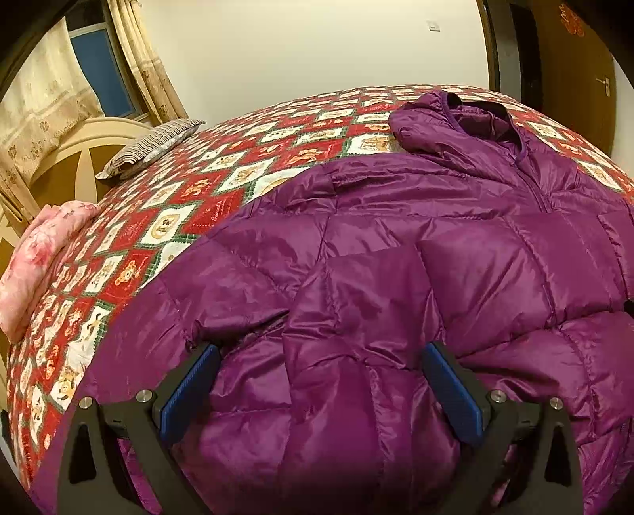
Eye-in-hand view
Taking depth into account, what's the distance between the point at (484, 159) and the point at (354, 247)?
Answer:
Between the point at (484, 159) and the point at (354, 247), the distance is 15.5 cm.
The point at (400, 388) or the point at (491, 239), farther from camera?
Answer:
Between the point at (491, 239) and the point at (400, 388), the one that lies farther from the camera is the point at (491, 239).
Checking: how far is the point at (484, 159) from my camera right now?
Answer:
The photo places the point at (484, 159) at a depth of 16.0 cm.
Estimate how far the point at (491, 239) lies from the point at (411, 345) in the physical scene.
Answer:
Taking depth into account, the point at (411, 345) and the point at (491, 239) are 7.8 cm apart.
what depth is the point at (354, 247) at
Answer:
The point at (354, 247) is at a depth of 13.0 cm.
distance the point at (350, 81) and the point at (400, 388)
Answer:
The point at (350, 81) and the point at (400, 388) sit about 197.2 cm from each other.
how about the point at (411, 372), is it farther than 5.7 cm from the camera
Answer:
yes
Compute the depth of the point at (350, 81) in camera coordinates.
Answer:
The z-distance from the camera to the point at (350, 81) is 138.6 cm.
